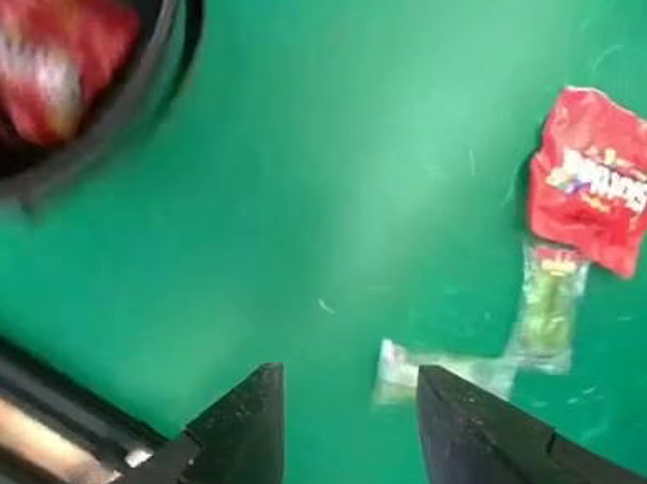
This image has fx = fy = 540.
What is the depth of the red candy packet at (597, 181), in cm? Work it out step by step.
Physical size ≈ 7.1 cm
Edges: (566, 244), (632, 112)
Size in pixels = √((632 - 566)² + (244 - 112)²) = 148 px
Distance from the camera = focal length · physical size / size in pixels = 540 · 7.1 / 148 = 25.9 cm
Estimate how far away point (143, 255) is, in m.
0.264
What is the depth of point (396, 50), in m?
0.251
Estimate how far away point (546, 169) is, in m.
0.262
